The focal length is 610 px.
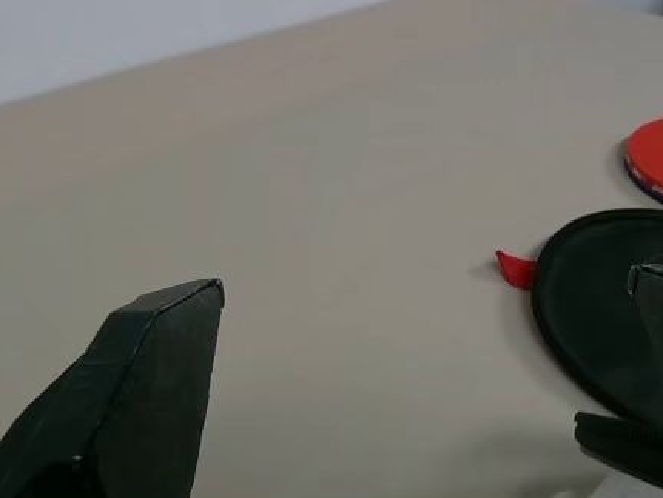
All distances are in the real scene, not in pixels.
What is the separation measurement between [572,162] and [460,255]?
0.443 ft

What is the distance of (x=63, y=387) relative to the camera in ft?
0.228

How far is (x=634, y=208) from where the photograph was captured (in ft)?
1.158

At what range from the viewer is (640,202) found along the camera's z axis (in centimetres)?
37.2

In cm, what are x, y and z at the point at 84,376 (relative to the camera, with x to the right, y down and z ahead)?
(-2.8, 1.4, 7.0)

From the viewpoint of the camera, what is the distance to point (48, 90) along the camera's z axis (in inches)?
23.96

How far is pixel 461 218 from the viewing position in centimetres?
36.6

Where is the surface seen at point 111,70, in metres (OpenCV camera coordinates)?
(-0.227, -0.187, 0.634)

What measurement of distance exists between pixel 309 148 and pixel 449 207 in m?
0.121

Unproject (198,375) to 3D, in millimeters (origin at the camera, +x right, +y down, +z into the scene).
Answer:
(-20, 19, 93)

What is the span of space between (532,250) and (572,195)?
0.068 meters

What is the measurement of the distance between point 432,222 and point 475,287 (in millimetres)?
60

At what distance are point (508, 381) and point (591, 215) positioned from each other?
136 millimetres

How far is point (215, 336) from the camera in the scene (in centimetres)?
10.4

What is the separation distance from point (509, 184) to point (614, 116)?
142 mm

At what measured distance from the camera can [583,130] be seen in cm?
44.7

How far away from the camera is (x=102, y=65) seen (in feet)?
2.059

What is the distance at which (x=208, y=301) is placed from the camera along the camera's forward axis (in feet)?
0.327
